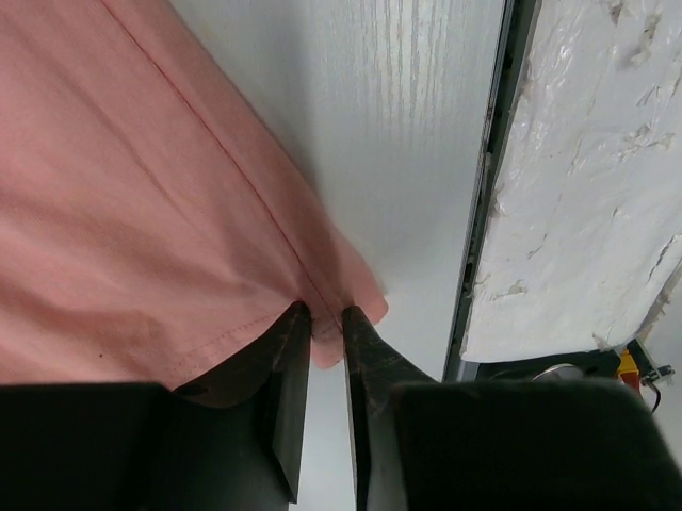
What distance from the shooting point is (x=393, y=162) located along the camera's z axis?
12.6cm

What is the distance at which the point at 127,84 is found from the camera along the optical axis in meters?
0.099

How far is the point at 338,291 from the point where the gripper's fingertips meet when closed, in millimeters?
7

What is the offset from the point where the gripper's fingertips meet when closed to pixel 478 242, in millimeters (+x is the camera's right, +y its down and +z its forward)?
(56, -23, 4)

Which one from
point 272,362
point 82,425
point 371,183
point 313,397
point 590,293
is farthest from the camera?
point 313,397

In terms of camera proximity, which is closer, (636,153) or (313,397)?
(636,153)

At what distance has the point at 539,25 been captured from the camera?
0.342 feet

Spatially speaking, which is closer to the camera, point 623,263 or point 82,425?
point 82,425

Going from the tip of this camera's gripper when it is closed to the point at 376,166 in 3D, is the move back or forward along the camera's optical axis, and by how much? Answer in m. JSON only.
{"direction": "back", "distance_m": 0.023}

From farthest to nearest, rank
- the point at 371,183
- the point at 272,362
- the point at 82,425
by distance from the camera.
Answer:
the point at 371,183, the point at 272,362, the point at 82,425

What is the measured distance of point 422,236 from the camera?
147mm

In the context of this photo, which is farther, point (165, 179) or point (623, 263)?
point (623, 263)

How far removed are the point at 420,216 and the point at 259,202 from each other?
0.054 meters

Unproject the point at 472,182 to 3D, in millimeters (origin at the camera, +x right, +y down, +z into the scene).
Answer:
(42, -26, 135)

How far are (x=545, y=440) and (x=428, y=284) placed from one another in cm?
13.4

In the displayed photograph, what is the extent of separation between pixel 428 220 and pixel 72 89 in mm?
107

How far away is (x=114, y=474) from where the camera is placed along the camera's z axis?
3.8 centimetres

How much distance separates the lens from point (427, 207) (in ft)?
0.456

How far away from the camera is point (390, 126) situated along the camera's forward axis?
0.118 m

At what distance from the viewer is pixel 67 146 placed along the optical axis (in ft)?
0.341

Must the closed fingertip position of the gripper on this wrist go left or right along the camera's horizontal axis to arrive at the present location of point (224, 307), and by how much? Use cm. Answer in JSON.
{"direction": "left", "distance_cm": 3.5}

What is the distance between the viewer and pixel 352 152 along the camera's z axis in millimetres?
122

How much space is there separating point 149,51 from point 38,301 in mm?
86

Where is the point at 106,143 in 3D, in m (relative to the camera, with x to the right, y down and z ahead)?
(-0.061, -0.030, 0.105)

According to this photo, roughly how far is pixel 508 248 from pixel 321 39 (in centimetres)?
9.8

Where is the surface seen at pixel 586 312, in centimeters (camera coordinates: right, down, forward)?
(10.8, 2.3, 18.4)

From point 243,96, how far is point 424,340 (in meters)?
0.128
